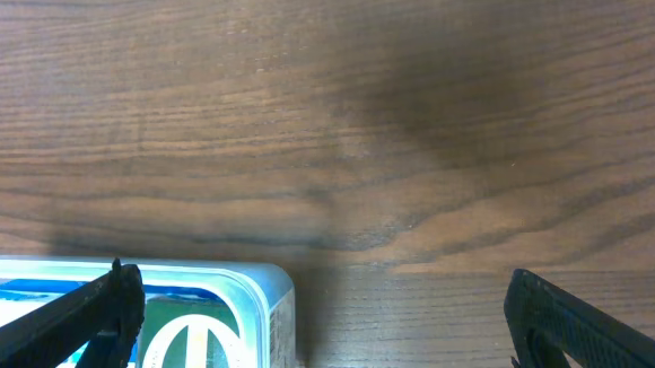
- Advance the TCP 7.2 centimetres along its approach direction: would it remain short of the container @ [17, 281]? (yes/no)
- yes
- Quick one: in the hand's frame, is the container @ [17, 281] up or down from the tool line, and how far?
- down by 8.1 centimetres
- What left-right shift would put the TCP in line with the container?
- left by 18.1 centimetres
